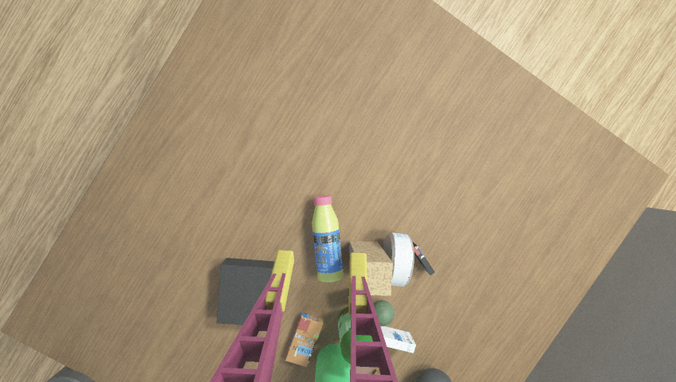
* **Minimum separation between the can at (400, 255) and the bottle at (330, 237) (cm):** 6
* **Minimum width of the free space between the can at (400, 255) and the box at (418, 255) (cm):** 1
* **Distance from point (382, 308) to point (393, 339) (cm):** 6
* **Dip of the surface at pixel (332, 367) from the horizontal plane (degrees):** 89
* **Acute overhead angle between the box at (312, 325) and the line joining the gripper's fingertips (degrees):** 71
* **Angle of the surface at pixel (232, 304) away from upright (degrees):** 90
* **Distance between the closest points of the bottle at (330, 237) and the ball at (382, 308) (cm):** 7
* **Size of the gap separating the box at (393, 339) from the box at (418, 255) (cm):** 12
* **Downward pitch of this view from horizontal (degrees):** 84
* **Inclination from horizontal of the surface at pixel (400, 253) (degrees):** 28
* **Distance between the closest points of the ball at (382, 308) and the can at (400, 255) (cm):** 4
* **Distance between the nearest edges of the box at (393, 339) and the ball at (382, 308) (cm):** 1
